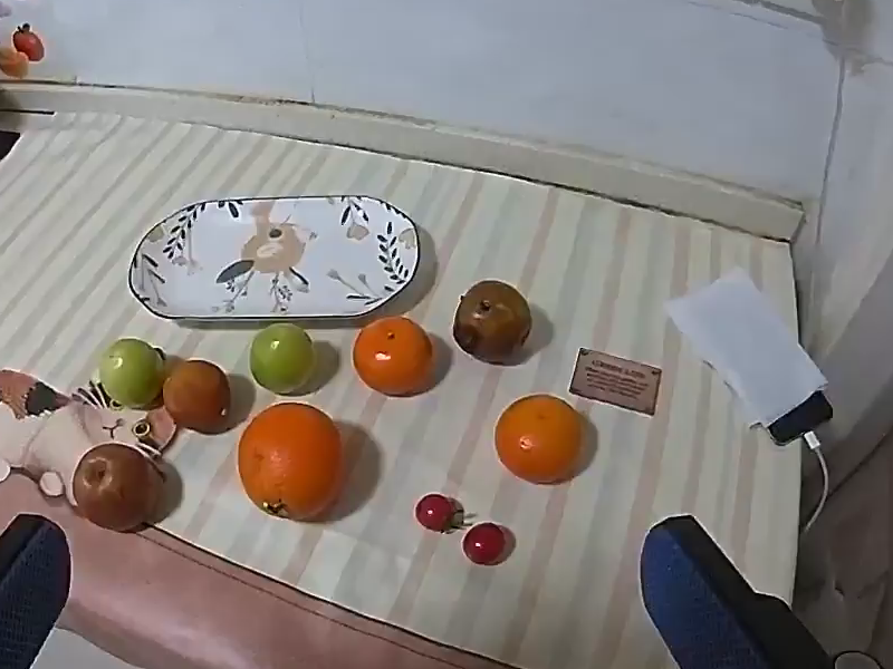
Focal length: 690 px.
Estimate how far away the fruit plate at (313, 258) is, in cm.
66.8
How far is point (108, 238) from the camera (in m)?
0.722
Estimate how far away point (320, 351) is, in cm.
59.5
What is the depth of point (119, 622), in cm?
45.8
